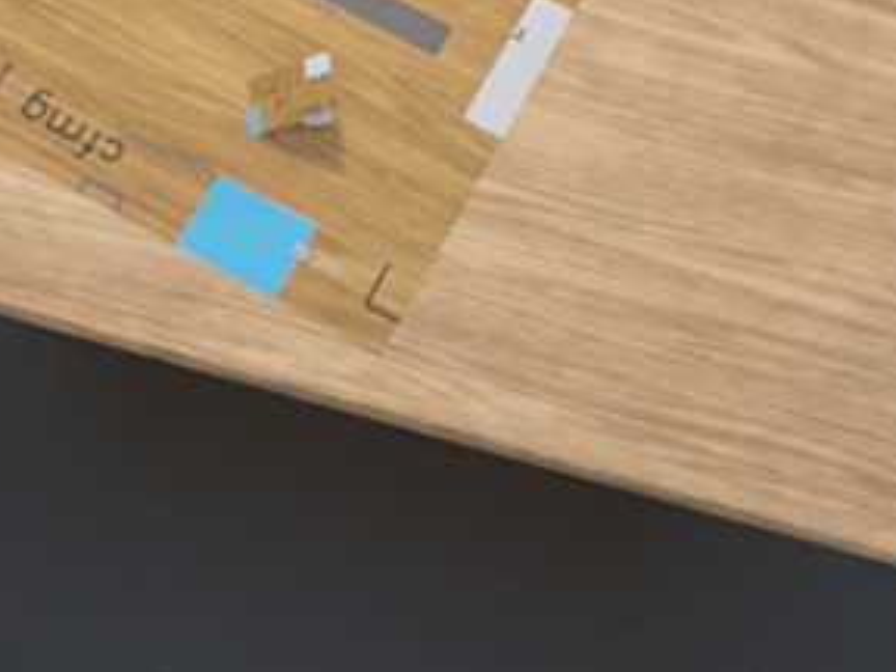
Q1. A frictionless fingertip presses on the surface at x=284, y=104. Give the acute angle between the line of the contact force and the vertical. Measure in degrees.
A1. around 29 deg

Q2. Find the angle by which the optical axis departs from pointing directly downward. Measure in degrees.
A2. around 17 deg

